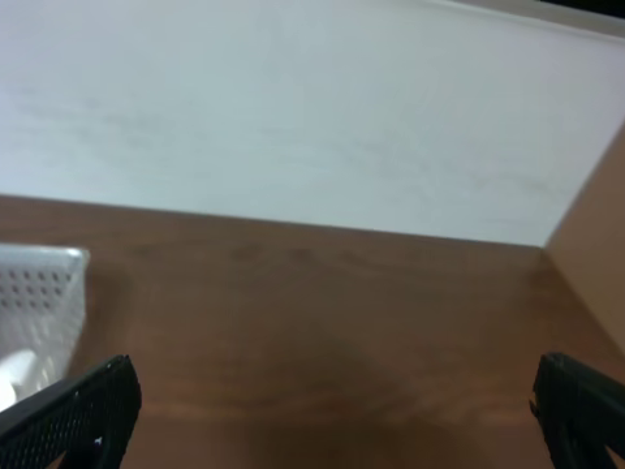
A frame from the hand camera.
[INFO] depth at the surface at (188,276) (mm): 572
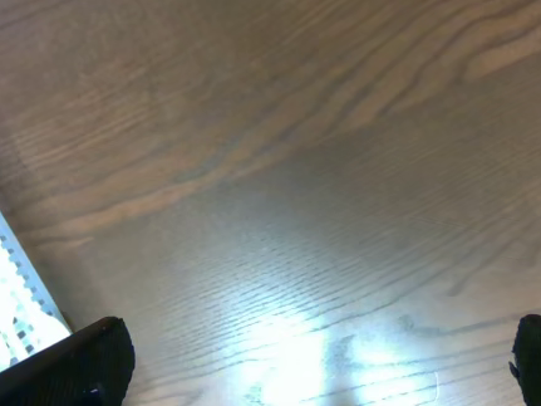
[INFO] depth at the surface at (418,306) (mm): 373
